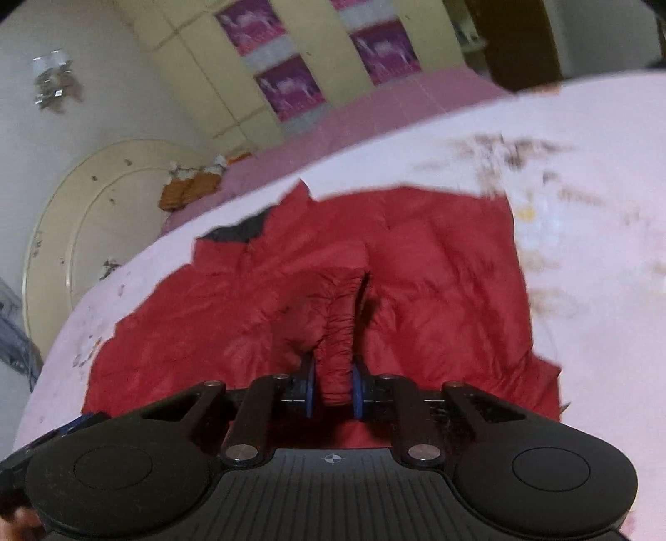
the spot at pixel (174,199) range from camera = 1.51 meters
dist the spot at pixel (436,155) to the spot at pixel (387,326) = 0.25 meters
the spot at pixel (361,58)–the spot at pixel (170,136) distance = 1.37 meters
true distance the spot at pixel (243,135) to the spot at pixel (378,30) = 1.24 meters
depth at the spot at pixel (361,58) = 1.68 meters
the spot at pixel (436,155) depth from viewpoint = 0.33 meters
